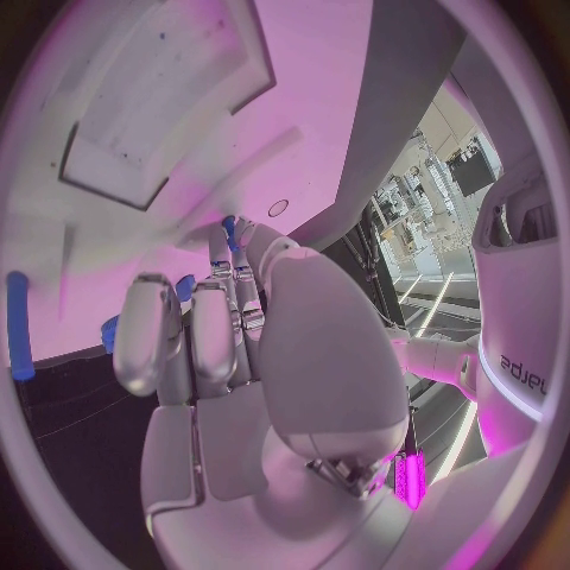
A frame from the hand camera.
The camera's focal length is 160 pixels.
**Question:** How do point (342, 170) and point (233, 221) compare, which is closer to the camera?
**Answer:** point (233, 221)

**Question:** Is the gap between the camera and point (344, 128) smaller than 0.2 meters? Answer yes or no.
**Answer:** yes

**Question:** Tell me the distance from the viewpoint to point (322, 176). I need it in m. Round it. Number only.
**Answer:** 0.15

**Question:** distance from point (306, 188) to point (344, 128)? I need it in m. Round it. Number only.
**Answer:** 0.06

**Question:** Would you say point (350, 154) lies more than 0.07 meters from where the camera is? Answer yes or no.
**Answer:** yes

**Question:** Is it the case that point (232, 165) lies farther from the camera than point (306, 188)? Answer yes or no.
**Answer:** no

